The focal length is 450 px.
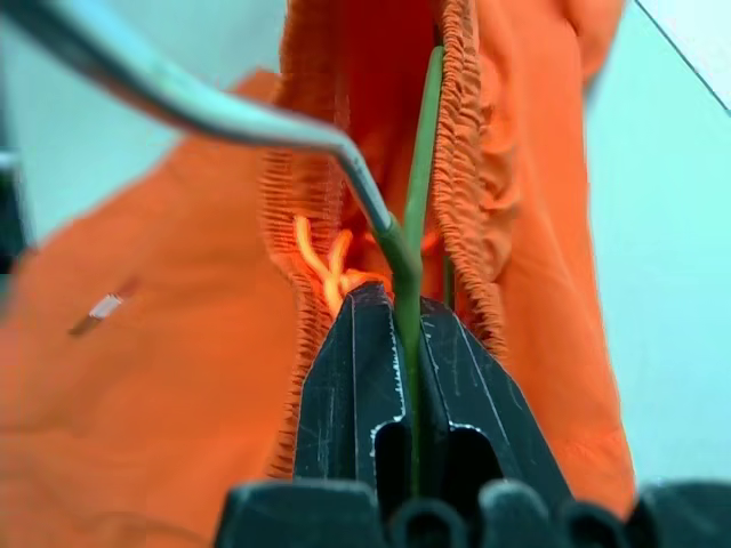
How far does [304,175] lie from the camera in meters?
0.130

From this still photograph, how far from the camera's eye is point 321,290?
123mm

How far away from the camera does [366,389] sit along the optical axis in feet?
0.206

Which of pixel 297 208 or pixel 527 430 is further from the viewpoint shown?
pixel 297 208

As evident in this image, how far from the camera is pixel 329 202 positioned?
0.129 metres

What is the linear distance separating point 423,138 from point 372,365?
0.060 m

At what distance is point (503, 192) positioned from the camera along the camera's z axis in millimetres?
127

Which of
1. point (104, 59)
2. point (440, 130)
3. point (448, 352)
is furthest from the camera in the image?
point (440, 130)

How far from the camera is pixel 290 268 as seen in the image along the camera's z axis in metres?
0.128

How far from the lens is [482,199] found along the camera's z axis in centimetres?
12.0

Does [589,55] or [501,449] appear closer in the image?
[501,449]

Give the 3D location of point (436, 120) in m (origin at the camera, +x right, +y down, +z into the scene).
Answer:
(0.018, -0.037, 0.107)

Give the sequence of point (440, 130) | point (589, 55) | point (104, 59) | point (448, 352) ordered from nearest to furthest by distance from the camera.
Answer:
point (104, 59) → point (448, 352) → point (440, 130) → point (589, 55)

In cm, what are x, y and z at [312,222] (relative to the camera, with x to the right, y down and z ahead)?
(-1.4, -1.5, 13.0)

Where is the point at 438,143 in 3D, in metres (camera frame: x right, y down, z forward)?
(0.018, -0.031, 0.106)

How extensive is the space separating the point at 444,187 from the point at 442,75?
0.029 metres

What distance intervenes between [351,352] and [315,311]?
0.056 metres

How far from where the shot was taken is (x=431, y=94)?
0.357 feet

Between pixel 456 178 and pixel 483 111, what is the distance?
0.028 m

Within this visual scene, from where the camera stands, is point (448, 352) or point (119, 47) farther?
point (448, 352)

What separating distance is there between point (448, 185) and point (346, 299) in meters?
0.044

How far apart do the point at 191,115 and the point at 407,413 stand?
0.153 ft

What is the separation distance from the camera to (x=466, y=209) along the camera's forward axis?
11.0 cm
